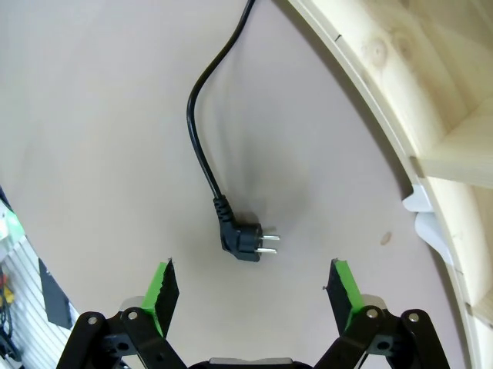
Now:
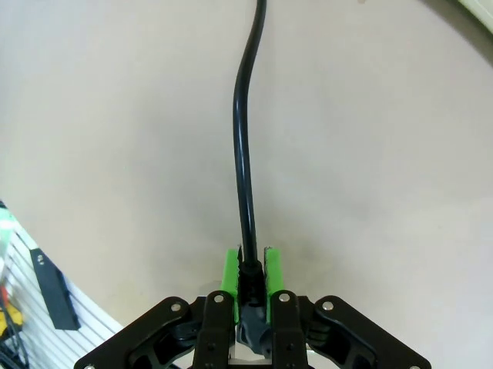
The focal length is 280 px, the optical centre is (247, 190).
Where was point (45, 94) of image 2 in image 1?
[104, 209]
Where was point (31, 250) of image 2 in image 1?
[39, 260]
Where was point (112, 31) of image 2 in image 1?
[181, 190]
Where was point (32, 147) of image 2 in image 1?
[86, 246]
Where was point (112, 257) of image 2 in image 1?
hidden
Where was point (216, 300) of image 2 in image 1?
on the gripper
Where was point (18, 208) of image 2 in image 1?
[63, 279]
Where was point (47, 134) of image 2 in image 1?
[103, 245]
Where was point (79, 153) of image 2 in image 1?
[134, 276]
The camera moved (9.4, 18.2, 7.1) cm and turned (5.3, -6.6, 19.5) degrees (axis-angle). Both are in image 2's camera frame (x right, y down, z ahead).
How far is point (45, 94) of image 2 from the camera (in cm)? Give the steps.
Same point in image 1: (104, 209)
Lens distortion: too large to triangulate
Estimated depth ≈ 20.9 cm
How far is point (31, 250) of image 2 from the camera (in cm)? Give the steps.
Same point in image 1: (39, 260)
Lens distortion: too large to triangulate
Estimated depth ≈ 36.6 cm
